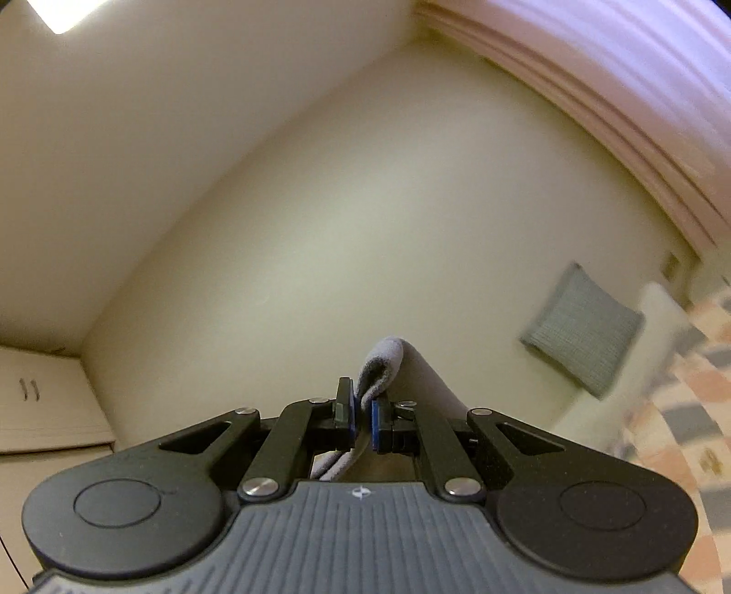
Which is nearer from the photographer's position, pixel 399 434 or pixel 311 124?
pixel 399 434

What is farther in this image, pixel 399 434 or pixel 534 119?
pixel 534 119

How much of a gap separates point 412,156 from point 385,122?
25.4cm

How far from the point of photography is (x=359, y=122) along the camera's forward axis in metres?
1.484

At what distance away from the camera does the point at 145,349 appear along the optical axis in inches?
53.66

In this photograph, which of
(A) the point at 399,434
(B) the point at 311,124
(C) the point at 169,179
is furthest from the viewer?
(B) the point at 311,124

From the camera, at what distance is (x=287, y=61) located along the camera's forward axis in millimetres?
1229

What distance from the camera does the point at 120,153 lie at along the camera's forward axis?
3.229 feet

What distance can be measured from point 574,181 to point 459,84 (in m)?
0.790

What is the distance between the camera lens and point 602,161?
4.242 ft

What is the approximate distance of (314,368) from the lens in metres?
1.263

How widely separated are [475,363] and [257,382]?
2.739 feet

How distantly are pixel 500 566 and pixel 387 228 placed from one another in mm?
1361

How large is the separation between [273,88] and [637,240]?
73.03 inches

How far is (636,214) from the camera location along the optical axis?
1229mm

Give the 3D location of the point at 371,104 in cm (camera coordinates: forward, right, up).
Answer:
(150.3, 3.8, 104.6)

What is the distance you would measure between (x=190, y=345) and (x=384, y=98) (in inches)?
59.41

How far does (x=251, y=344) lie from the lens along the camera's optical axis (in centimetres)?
131.0

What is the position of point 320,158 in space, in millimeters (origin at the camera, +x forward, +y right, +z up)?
(1459, -199, 705)

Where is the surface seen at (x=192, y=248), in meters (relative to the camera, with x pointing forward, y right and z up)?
(1.436, -0.802, 0.292)

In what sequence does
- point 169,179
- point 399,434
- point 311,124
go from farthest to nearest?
point 311,124 > point 169,179 > point 399,434

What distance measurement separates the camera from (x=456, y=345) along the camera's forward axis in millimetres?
1224
